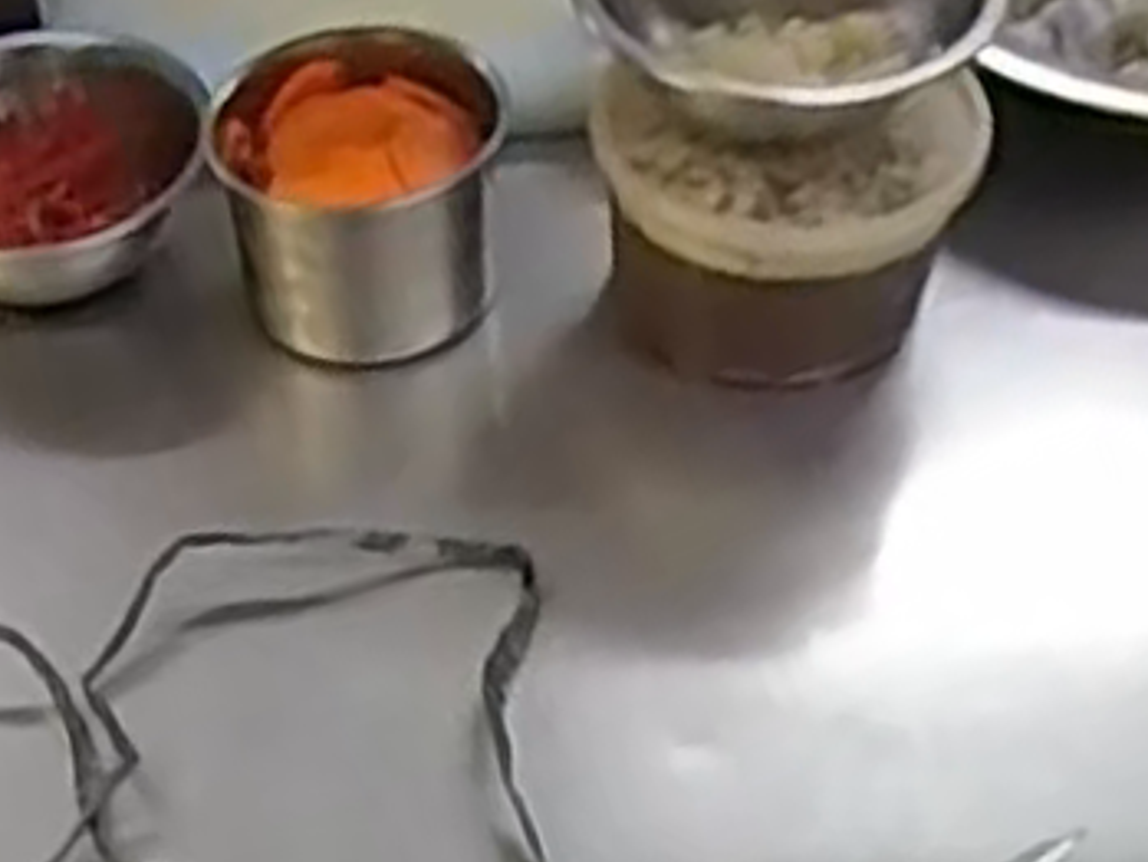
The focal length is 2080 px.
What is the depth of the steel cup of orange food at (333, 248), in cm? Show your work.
Opposite edges: (356, 27), (356, 373)
Actual size: about 14.2 cm
Apparent size = 373 - 27 = 346 px
Distance = focal length * actual size / apparent size = 2080 * 14.2 / 346 = 85.4 cm
